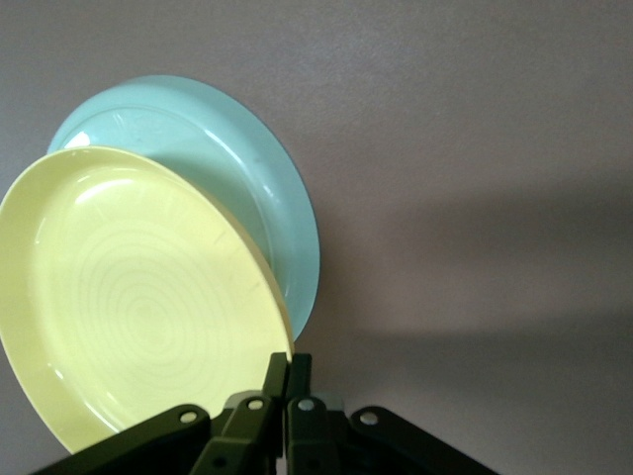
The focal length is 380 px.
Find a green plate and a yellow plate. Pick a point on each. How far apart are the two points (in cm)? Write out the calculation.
Green plate: pixel (238, 168), depth ≈ 18.2 cm
Yellow plate: pixel (130, 298), depth ≈ 19.8 cm
Difference in the image plane ≈ 8.8 cm
Depth difference = 19.8 - 18.2 = 1.6 cm
Total distance = sqrt(difference in the image plane^2 + depth difference^2) = sqrt(8.8^2 + 1.6^2) = 8.9 cm
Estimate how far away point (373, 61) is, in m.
0.160
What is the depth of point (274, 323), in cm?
16.5
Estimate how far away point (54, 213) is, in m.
0.198
